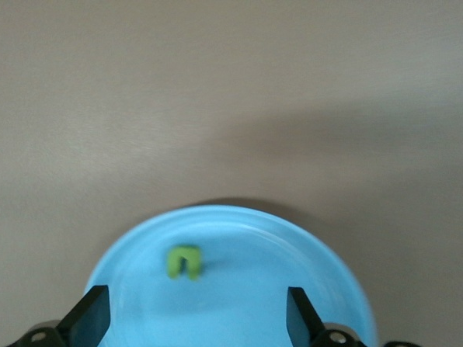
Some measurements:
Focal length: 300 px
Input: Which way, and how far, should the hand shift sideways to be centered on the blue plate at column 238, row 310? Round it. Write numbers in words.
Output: right three centimetres
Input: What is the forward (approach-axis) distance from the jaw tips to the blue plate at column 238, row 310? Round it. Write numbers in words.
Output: five centimetres
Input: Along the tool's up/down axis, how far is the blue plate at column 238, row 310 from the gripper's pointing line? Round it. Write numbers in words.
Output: down three centimetres
